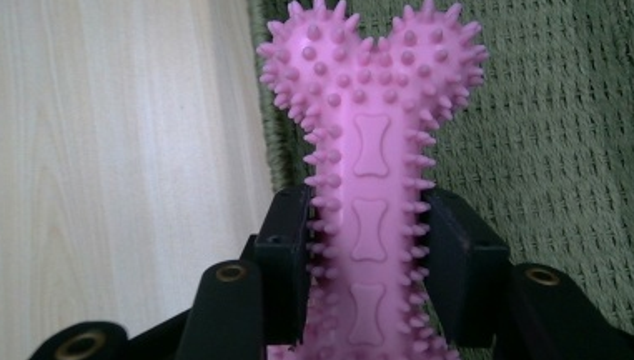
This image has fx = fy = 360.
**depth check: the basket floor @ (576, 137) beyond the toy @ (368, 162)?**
yes

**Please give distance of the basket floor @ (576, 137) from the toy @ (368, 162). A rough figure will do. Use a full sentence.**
The straight-line distance between the basket floor @ (576, 137) and the toy @ (368, 162) is 25 cm.

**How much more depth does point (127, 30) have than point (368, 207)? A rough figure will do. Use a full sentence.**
Depth-wise, point (127, 30) exceeds point (368, 207) by 20 cm.

